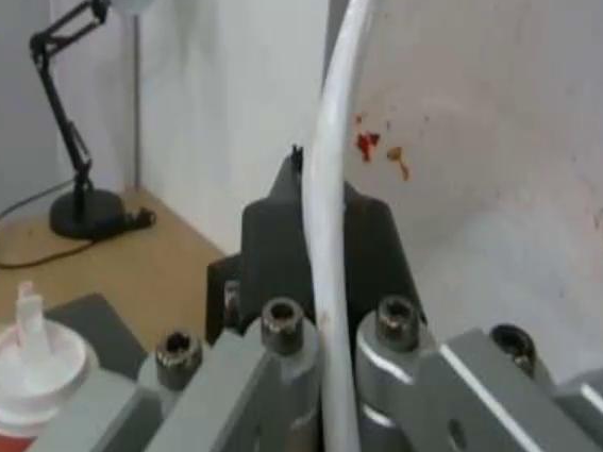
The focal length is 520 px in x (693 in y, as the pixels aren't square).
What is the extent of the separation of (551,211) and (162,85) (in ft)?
3.152

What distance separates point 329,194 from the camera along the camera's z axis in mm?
109

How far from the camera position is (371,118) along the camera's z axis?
179mm

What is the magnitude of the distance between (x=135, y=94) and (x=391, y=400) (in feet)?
3.696

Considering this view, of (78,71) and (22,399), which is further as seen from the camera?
(78,71)

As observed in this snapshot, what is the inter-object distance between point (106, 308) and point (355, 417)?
77.8 cm

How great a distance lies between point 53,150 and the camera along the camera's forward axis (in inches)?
55.55

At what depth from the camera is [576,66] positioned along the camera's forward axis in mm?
200

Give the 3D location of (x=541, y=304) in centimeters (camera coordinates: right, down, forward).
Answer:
(8.9, 2.2, 20.1)

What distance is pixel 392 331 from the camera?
9.2 cm

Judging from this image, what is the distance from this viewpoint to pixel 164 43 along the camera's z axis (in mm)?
1027

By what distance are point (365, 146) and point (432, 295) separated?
0.047m

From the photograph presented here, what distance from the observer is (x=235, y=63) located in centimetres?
87.6

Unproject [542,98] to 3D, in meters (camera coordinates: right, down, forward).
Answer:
(0.092, -0.037, 0.203)

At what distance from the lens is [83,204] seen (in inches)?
39.57

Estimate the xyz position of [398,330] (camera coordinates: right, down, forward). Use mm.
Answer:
(16, 13, 91)

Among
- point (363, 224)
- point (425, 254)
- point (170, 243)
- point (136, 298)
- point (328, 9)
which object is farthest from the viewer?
point (170, 243)

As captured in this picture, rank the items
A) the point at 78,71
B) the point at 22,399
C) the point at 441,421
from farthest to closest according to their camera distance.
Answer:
1. the point at 78,71
2. the point at 22,399
3. the point at 441,421

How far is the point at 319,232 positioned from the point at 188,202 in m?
0.970

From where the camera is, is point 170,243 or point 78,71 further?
point 78,71

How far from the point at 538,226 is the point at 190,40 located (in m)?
0.853

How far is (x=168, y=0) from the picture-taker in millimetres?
990
